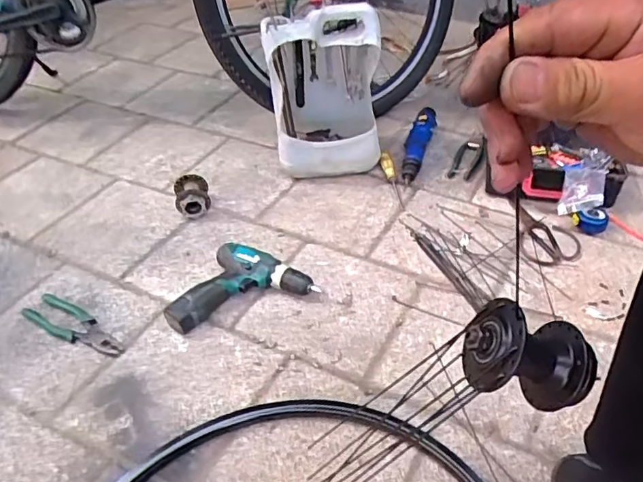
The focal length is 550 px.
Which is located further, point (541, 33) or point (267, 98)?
point (267, 98)

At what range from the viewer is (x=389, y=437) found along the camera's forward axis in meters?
0.753

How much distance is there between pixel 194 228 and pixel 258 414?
453 millimetres

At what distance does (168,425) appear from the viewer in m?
0.803

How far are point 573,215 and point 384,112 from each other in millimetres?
562

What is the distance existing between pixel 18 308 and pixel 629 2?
3.322ft

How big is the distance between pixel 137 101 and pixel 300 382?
38.15 inches

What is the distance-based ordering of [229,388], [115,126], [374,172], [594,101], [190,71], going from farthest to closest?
[190,71], [115,126], [374,172], [229,388], [594,101]

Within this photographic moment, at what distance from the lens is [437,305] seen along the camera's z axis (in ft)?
3.061

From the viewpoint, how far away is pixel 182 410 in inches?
32.21

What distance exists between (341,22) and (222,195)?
1.412ft

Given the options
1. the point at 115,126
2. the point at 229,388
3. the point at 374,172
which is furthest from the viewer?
the point at 115,126

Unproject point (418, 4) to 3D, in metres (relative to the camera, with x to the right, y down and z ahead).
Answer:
(0.314, -0.763, 1.736)

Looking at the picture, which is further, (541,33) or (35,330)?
(35,330)

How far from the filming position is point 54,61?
157.0 cm

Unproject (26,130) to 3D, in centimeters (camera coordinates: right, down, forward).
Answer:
(-70.9, -26.9, 139.7)

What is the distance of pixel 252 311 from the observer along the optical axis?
947 mm

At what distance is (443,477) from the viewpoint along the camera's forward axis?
69.8cm

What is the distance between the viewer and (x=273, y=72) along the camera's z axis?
1.085 metres

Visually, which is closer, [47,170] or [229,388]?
[229,388]

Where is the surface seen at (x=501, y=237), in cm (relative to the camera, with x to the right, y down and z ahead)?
(35.3, -0.7, 103.9)

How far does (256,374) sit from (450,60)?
1155 millimetres

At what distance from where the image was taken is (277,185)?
3.935 ft
